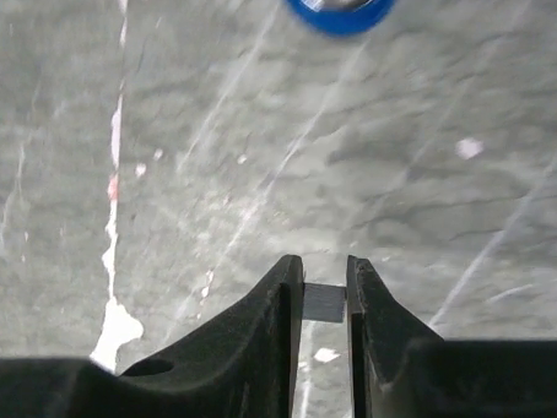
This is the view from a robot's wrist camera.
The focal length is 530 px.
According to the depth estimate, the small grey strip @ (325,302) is fifteen centimetres from the camera.
